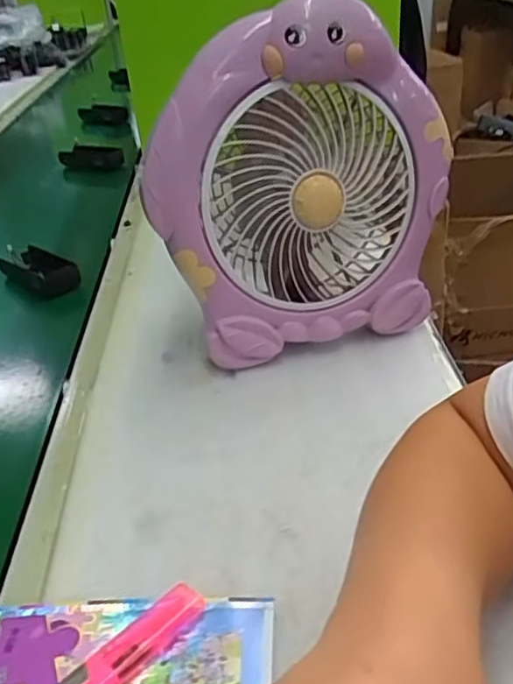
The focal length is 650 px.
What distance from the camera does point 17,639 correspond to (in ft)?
1.160

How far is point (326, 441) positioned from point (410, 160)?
253mm

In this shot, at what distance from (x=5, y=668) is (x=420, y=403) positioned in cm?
33.5

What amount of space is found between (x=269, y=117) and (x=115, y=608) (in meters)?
0.361

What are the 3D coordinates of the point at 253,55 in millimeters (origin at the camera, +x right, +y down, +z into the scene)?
(-1, -209, 494)

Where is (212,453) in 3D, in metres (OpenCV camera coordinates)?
(-0.032, 0.082, 0.477)

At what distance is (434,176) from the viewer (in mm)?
560

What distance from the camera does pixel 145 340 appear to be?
620mm

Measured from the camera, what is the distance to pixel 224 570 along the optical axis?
0.382m

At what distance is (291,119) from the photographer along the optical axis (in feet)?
1.686

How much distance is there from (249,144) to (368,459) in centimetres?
25.1

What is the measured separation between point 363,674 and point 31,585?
0.291 meters

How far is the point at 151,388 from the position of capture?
0.555 meters

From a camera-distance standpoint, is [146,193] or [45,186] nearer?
[146,193]

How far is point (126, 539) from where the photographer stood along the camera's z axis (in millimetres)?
412

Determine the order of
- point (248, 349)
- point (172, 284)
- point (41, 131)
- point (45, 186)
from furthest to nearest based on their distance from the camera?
1. point (41, 131)
2. point (45, 186)
3. point (172, 284)
4. point (248, 349)

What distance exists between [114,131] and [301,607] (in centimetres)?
130.0

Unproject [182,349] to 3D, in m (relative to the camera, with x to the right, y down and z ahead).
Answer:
(-0.067, 0.007, 0.603)

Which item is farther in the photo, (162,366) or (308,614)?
(162,366)

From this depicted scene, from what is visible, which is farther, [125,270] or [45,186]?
[45,186]

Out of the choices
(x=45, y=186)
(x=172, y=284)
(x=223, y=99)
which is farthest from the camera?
(x=45, y=186)

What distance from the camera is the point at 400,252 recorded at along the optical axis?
57.6 centimetres

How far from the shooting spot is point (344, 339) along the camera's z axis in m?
0.582
